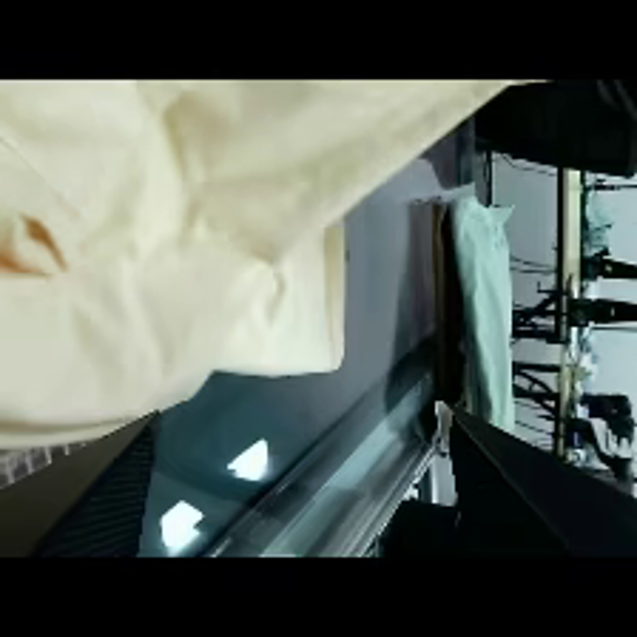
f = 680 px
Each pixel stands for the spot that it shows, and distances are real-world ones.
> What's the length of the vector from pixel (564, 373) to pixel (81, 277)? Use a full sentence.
The straight-line distance between pixel (564, 373) and pixel (81, 277) is 104.8 inches.
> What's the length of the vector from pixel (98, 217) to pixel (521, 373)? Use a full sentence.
The straight-line distance between pixel (98, 217) and pixel (521, 373) is 113.0 inches.
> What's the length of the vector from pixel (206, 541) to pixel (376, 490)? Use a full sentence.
The straight-line distance between pixel (206, 541) and pixel (376, 490) is 13.2 inches.
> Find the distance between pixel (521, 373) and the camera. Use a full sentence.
Seen from the camera, pixel (521, 373) lies at a depth of 117.7 inches.
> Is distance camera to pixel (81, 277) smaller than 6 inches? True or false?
False.
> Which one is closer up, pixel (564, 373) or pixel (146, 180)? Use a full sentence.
In this photo, of pixel (564, 373) and pixel (146, 180), the one closer to the camera is pixel (146, 180).
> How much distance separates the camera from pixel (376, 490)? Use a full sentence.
The distance from the camera to pixel (376, 490) is 30.8 inches.
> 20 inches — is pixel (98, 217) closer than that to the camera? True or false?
True.
